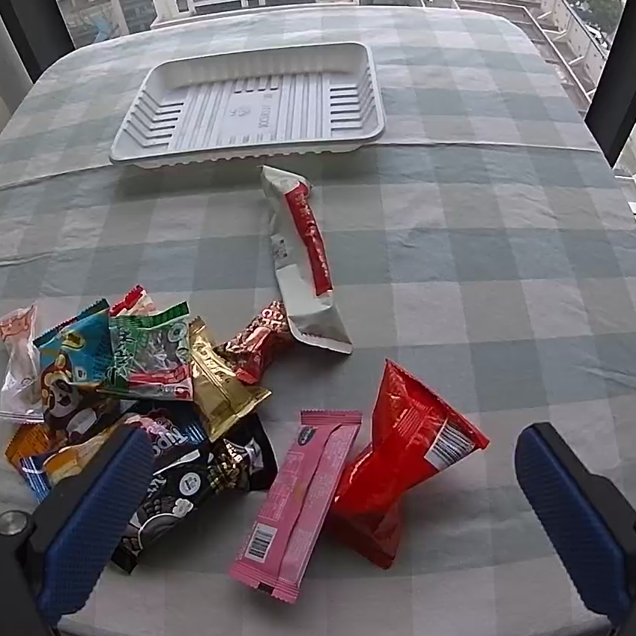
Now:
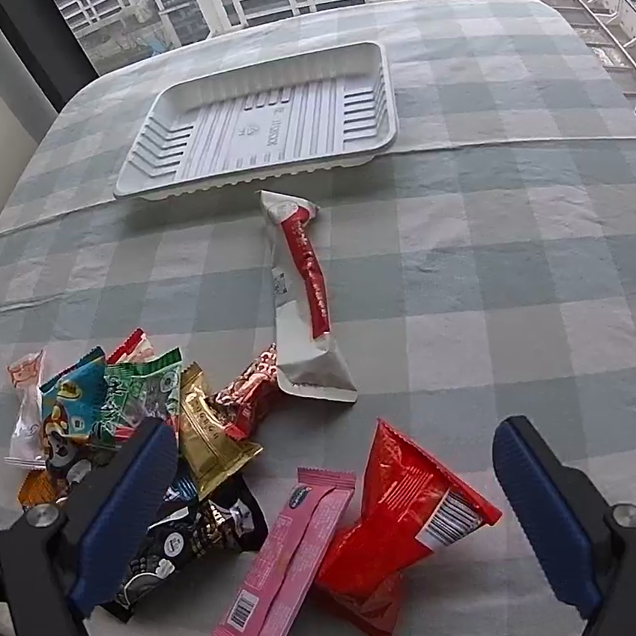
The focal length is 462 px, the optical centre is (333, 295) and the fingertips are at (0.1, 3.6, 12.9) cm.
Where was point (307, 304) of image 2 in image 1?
[309, 266]
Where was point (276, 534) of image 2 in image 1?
[288, 469]
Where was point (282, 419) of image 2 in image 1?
[284, 368]
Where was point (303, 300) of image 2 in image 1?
[304, 263]
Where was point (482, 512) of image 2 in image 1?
[475, 438]
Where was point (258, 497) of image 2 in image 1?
[268, 436]
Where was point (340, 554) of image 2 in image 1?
[354, 479]
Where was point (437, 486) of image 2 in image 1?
[438, 415]
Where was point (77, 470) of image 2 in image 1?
[80, 419]
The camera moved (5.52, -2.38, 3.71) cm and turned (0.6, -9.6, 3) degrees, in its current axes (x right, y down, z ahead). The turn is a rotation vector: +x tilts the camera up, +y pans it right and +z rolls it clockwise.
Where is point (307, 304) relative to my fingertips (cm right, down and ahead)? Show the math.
Same point in image 1: (309, 266)
Lens distortion: small
Corrected for the turn = (309, 266) rotated by (-0.6, 9.6, -3) degrees = (385, 270)
Disparity in x = 385 - 307 = 78 px
Pixels from centre = 385 - 333 = 52 px
Depth = (focal length * move right - pixels from centre * move ahead) / disparity = (462 * 5.52 - 52 * 3.71) / 78 = (2550.24 - 192.92) / 78 = 2357.32 / 78 = 30.2 cm
Right of the camera = (x - centre x) * depth / focal length = (307 - 333) * 30.2 / 462 = -1.7 cm
Down from the camera = (y - centre y) * depth / focal length = (304 - 295) * 30.2 / 462 = 0.6 cm
From the fingertips = (right, down, depth) - fingertips = (-1.7, 0.6, 30.2) - (0.1, 3.6, 12.9) = (-1.8, -3.0, 17.3) cm
Would closing now pinch that exact spot? no
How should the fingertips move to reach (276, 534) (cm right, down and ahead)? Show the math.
Same point in image 1: (288, 469)
Lens distortion: noticeable, but triangulation still works here
Corrected for the turn = (288, 469) rotated by (-0.6, 9.6, -3) degrees = (375, 475)
Disparity in x = 375 - 276 = 99 px
Pixels from centre = 375 - 333 = 42 px
Depth = (focal length * move right - pixels from centre * move ahead) / disparity = (462 * 5.52 - 42 * 3.71) / 99 = (2550.24 - 155.82) / 99 = 2394.42 / 99 = 24.2 cm
Right of the camera ~ -3.3 cm
Down from the camera ~ 14.0 cm
From the fingertips = (right, down, depth) - fingertips = (-3.3, 14.0, 24.2) - (0.1, 3.6, 12.9) = (-3.4, 10.4, 11.3) cm
Would closing now pinch that exact spot? no
